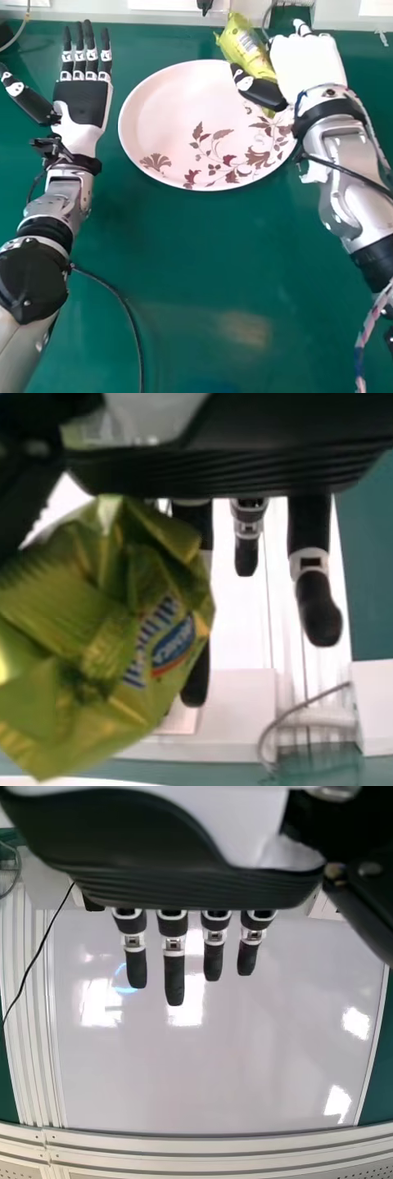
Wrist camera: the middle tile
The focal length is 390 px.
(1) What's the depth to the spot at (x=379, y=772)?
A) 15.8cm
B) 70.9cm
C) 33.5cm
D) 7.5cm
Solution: C
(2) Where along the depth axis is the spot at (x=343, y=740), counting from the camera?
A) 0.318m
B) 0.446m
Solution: B
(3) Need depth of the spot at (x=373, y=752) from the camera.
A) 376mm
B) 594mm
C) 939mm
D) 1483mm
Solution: A
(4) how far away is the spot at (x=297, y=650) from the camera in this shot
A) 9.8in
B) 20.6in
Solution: B
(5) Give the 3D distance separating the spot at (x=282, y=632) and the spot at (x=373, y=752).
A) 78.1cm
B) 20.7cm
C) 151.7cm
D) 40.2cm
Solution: B
